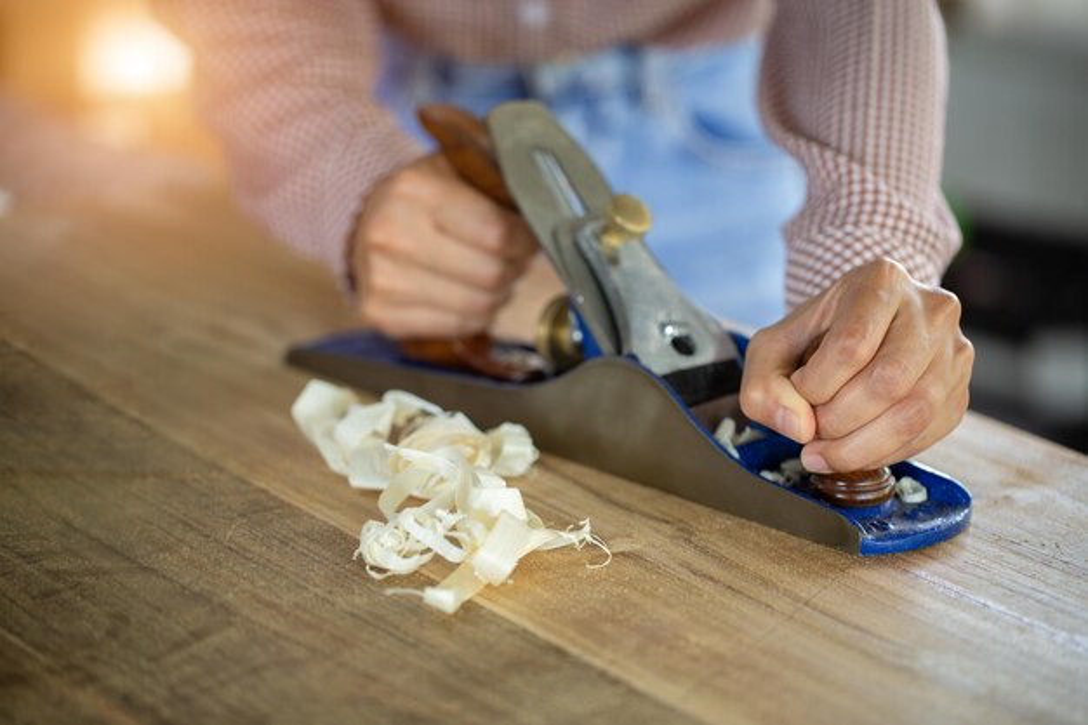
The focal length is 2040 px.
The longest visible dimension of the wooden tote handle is 117 mm.
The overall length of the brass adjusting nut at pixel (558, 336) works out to 31 mm.
